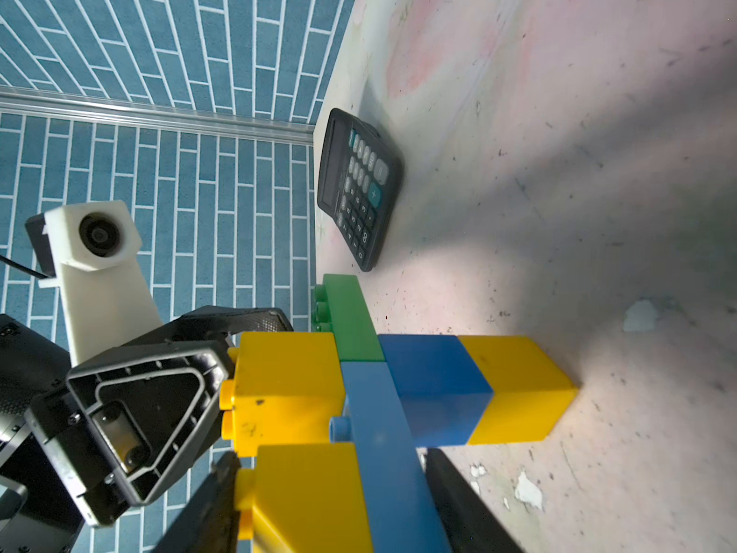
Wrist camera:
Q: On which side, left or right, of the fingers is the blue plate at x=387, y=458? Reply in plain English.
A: Right, judging by the image.
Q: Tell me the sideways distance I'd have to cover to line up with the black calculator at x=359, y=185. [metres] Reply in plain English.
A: 0.03 m to the right, approximately.
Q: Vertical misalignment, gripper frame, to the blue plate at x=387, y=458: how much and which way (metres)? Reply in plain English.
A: A correction of 0.01 m up.
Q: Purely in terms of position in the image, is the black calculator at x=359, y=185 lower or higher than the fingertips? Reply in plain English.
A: The black calculator at x=359, y=185 is higher in the image.
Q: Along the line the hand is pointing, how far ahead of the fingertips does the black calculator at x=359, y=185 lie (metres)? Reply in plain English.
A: Still 0.28 m.
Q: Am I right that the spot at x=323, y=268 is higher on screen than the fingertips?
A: Yes.
